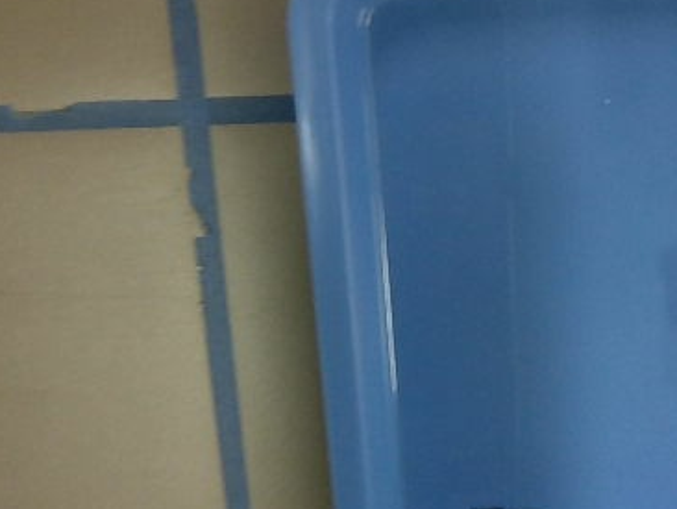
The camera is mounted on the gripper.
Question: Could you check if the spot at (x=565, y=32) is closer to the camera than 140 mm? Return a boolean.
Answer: false

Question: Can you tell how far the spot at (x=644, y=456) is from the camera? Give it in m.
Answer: About 0.337 m.

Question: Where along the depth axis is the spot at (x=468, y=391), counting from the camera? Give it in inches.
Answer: It's 13.2 in away.

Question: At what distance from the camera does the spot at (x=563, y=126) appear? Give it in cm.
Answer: 30.9 cm or so.

